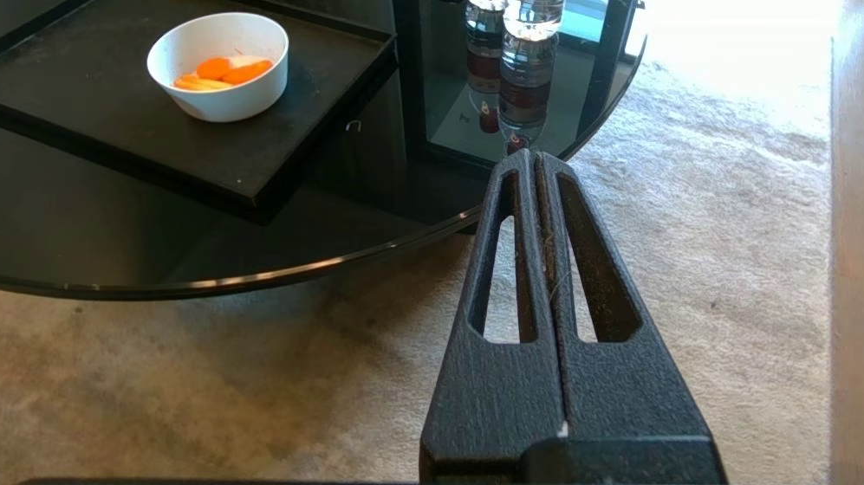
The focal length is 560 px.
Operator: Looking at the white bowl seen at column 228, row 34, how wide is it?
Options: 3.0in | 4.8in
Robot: 4.8in
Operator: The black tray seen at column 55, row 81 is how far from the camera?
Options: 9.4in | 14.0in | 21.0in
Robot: 21.0in
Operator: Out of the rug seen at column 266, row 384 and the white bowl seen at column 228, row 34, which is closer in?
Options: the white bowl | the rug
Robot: the white bowl
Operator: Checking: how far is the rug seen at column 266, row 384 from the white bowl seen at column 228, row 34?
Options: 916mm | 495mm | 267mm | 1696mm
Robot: 495mm
